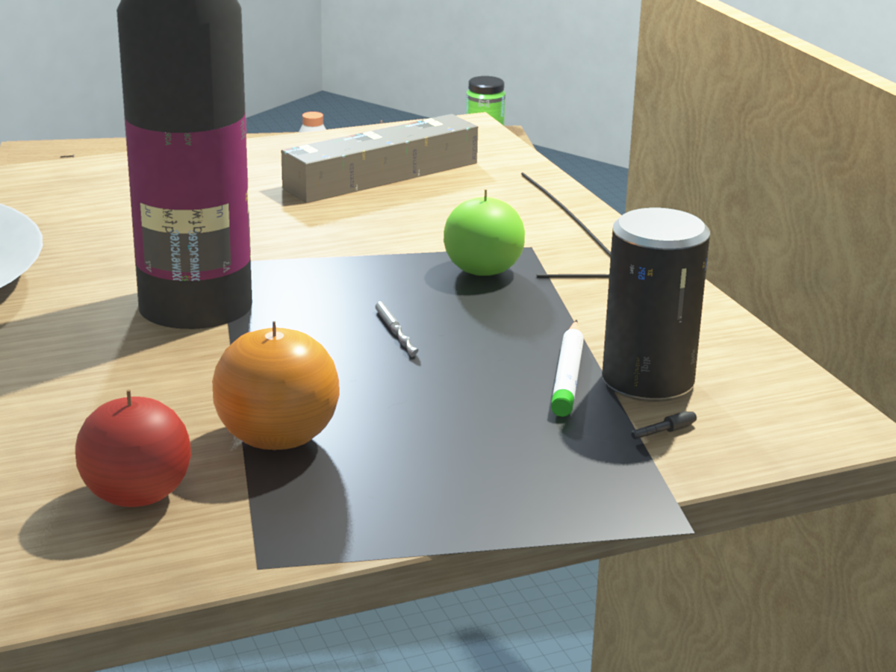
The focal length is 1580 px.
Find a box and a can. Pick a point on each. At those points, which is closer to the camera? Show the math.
Box: pixel (378, 157), depth ≈ 145.3 cm
Can: pixel (655, 303), depth ≈ 106.4 cm
Compare the depths: 106.4 < 145.3
Closer to the camera: can
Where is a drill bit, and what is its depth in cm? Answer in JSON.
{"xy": [395, 328], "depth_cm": 118.6}
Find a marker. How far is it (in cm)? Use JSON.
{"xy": [567, 372], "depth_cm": 110.6}
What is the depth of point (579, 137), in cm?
417.5
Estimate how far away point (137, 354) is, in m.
1.151
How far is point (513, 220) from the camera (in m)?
1.262
